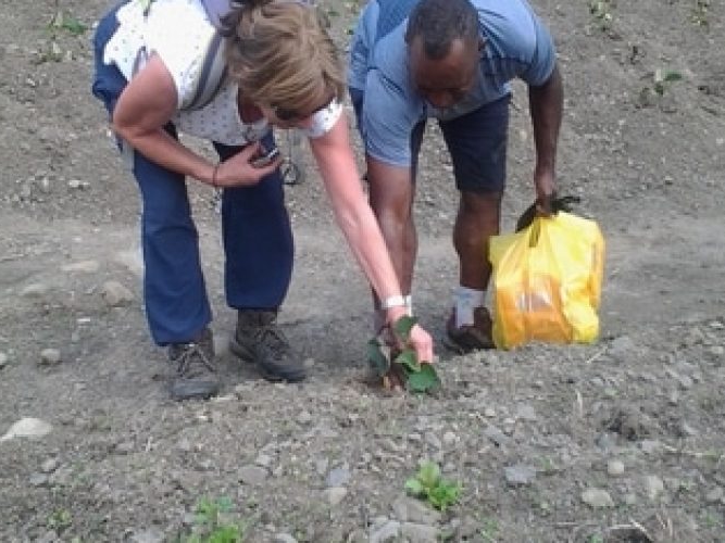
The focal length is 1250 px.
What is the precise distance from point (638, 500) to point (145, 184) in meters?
1.69

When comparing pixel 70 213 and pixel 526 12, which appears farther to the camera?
pixel 70 213

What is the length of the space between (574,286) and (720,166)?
2813 millimetres

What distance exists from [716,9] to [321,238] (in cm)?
386

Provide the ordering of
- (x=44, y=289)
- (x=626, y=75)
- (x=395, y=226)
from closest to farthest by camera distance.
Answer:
1. (x=395, y=226)
2. (x=44, y=289)
3. (x=626, y=75)

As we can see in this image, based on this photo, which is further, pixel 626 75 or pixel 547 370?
pixel 626 75

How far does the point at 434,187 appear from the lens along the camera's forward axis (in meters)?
6.14

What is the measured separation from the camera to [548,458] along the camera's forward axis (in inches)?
121

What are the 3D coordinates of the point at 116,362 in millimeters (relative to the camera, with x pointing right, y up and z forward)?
(-849, -314, 4321)

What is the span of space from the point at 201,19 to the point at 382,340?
1022mm

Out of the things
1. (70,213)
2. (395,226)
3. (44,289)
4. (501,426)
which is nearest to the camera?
(501,426)

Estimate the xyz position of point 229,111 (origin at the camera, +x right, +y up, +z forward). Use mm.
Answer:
(-379, 458, 3568)

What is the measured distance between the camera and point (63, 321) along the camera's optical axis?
466 centimetres

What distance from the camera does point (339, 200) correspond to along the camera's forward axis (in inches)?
134

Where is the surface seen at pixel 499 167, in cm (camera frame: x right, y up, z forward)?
(48, 37, 439)

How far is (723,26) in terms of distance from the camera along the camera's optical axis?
7950 mm

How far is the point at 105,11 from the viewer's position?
286 inches

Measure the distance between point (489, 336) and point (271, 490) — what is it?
1655 millimetres

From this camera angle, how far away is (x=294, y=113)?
314 cm

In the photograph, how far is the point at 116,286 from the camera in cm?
487

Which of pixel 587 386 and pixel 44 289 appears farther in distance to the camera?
pixel 44 289

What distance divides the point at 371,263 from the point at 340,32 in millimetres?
4043

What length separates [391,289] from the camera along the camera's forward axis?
3321 mm
